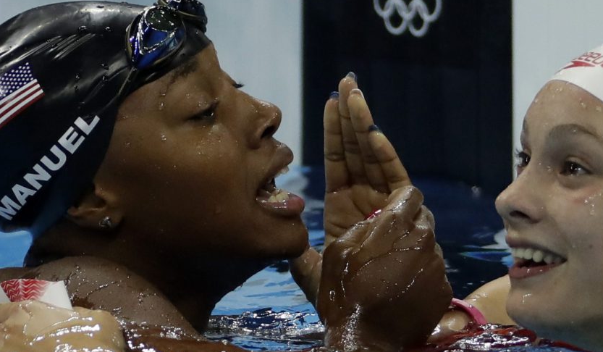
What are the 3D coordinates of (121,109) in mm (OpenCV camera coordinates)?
(-452, -168, 6159)

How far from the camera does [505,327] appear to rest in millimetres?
6877

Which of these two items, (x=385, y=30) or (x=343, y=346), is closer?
(x=343, y=346)

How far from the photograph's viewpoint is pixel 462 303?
24.1ft

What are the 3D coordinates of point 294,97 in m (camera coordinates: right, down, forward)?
(-0.05, -0.57, 17.79)

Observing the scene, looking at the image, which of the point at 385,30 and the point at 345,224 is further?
the point at 385,30

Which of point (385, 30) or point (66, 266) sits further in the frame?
point (385, 30)

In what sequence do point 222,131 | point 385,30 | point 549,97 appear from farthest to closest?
point 385,30 > point 222,131 > point 549,97

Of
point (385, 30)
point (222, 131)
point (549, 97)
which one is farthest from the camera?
point (385, 30)

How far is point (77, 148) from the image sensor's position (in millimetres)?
6096

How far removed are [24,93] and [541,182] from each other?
1506 mm

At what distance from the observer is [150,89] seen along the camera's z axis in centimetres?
620

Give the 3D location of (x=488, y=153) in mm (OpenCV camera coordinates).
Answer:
(1446, -171, 18921)

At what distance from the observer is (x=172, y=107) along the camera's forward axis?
6215 mm

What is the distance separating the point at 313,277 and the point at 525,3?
12573 mm

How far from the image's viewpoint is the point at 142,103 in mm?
6189

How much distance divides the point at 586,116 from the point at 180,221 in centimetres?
142

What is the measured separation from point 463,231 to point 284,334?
777 cm

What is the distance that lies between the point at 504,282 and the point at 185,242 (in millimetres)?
2205

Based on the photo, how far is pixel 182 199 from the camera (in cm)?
618

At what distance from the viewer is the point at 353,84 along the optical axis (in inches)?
262

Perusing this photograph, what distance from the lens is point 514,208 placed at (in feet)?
16.9

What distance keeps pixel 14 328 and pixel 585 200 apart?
1.20 metres
